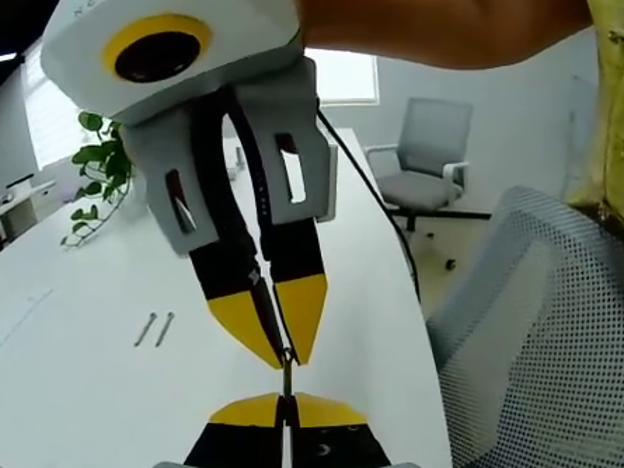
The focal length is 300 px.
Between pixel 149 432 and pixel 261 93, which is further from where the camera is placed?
pixel 149 432

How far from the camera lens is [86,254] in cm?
47.2

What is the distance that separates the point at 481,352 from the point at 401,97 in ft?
7.077

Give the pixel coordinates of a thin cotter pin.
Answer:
(288, 376)

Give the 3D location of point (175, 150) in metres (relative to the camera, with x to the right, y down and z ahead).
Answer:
(-0.054, -0.035, 0.108)

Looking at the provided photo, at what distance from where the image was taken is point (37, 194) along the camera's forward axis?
6.482 feet

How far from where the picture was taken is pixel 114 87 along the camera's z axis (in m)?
0.064

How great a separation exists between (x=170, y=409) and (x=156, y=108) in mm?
222

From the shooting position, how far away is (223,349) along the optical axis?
0.834ft

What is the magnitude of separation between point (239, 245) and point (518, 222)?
208 millimetres

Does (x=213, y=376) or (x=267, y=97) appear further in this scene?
(x=213, y=376)

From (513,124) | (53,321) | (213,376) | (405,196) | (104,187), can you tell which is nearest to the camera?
(213,376)

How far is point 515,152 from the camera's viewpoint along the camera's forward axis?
1947mm

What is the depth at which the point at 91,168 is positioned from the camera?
0.554 meters

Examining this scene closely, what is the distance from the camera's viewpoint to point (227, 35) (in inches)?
2.54

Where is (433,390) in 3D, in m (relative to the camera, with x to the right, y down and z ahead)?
(0.101, 0.121, 0.199)

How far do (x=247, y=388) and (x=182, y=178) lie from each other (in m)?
0.180

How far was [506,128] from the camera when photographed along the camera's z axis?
1884 millimetres
